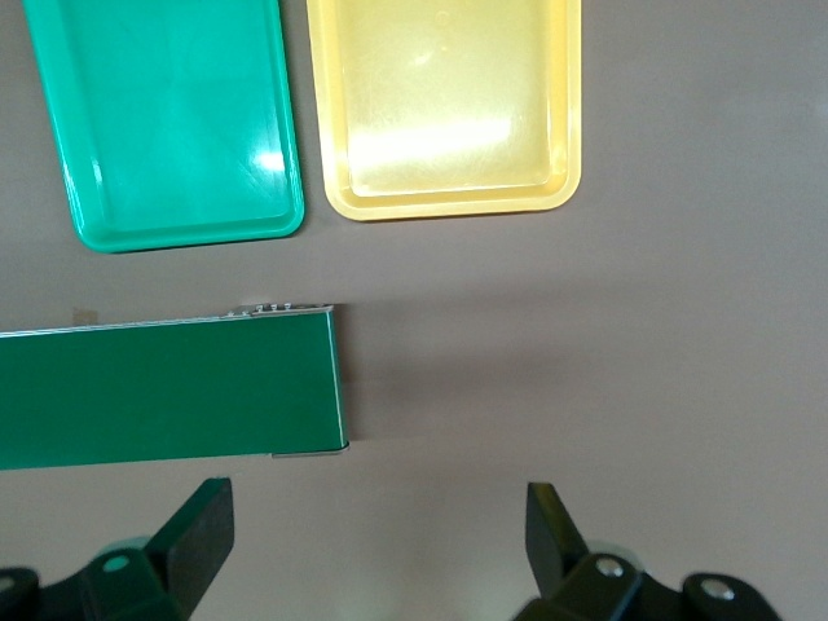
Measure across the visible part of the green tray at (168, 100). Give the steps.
Real size ≈ 25.0 cm
Edges: (54, 131), (289, 101)
Apparent size = √((289 - 54)² + (131 - 101)²) = 237 px
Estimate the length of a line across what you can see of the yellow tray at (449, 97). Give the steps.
Real size ≈ 26.6 cm
Edges: (318, 109), (580, 109)
Apparent size = 580 - 318 = 262 px
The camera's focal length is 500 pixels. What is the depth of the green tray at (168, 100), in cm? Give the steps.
Depth = focal length · real size / apparent size = 500 · 25.0 / 237 = 52.7 cm
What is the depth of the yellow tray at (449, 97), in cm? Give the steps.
Depth = focal length · real size / apparent size = 500 · 26.6 / 262 = 50.8 cm
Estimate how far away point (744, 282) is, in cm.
55.7
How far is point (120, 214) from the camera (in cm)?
55.8
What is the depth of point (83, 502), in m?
0.631
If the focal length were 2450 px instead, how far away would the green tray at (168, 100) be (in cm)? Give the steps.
Depth = focal length · real size / apparent size = 2450 · 25.0 / 237 = 258.4 cm
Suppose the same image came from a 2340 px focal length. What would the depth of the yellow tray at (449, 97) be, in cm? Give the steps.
Depth = focal length · real size / apparent size = 2340 · 26.6 / 262 = 237.6 cm
